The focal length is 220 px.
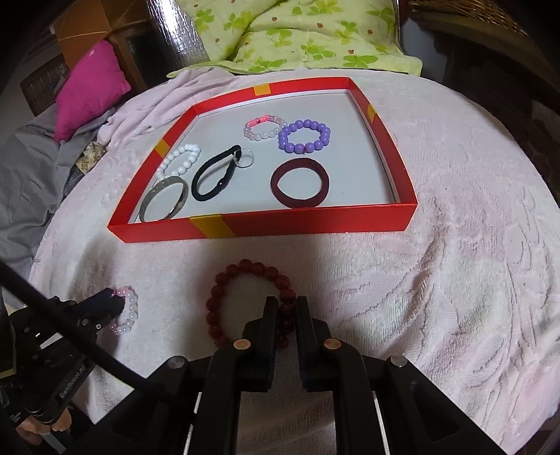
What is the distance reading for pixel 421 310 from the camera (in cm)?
10.5

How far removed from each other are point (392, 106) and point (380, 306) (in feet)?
0.957

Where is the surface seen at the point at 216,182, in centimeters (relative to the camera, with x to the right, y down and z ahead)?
(-6.4, -6.1, 19.0)

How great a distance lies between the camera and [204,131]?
0.264m

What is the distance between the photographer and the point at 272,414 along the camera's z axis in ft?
0.312

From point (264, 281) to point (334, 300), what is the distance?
0.151 ft

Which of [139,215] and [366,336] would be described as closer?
[366,336]

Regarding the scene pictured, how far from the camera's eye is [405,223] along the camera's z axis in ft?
0.427

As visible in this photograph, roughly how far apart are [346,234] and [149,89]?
0.748 metres

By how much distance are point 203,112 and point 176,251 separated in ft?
0.906

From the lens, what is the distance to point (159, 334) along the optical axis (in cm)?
13.2

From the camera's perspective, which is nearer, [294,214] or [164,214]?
[294,214]

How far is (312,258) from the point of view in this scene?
13.9 centimetres

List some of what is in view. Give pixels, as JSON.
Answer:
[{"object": "black hair tie", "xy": [213, 174]}, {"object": "small metal ring", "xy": [244, 157]}, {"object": "purple bead bracelet", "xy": [303, 137]}, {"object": "dark red bead bracelet", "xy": [244, 300]}, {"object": "white bead bracelet", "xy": [180, 161]}, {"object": "pale pink bracelet", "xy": [263, 127]}]

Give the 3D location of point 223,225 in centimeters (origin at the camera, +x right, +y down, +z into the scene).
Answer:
(-4.1, -1.5, 14.2)

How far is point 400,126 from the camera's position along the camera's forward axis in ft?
0.683

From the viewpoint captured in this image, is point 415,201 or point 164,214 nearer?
point 415,201

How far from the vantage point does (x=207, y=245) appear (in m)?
0.160
